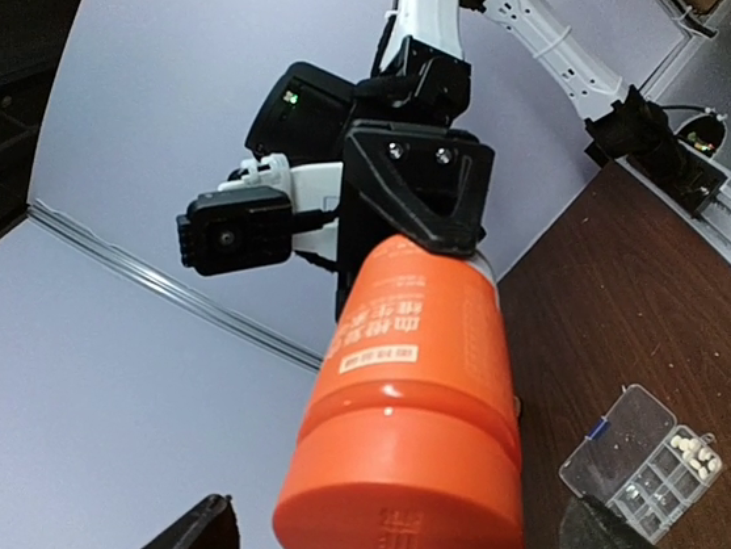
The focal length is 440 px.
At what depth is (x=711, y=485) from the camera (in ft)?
0.89

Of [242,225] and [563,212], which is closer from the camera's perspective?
[242,225]

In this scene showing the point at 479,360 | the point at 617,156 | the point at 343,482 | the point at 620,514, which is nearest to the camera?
the point at 343,482

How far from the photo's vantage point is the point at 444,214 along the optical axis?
179 millimetres

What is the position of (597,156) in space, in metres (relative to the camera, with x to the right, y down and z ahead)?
(0.413, -0.216, 0.699)

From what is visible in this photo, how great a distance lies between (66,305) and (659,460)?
0.99 metres

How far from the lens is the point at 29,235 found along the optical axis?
80.7 centimetres

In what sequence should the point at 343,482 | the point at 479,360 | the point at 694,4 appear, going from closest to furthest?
the point at 343,482, the point at 479,360, the point at 694,4

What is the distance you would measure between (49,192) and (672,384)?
3.822 feet

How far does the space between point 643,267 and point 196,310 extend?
2.834 feet

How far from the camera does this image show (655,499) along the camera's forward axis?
1.012 ft

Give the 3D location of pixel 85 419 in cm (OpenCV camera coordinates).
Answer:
(-47.9, 23.7, 62.1)

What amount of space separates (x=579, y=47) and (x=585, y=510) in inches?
19.62

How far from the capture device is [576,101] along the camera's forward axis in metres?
0.46

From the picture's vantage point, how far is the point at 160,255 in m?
0.89

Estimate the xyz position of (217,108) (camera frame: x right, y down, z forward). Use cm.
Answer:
(-26.3, -29.2, 71.4)

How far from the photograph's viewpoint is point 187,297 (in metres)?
0.93

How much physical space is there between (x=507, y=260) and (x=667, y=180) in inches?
15.50

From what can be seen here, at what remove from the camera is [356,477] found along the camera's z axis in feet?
0.22

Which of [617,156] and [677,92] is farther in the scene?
[677,92]

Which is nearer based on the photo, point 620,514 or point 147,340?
point 620,514

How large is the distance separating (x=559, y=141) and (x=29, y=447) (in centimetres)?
102.3

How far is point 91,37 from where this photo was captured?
635mm
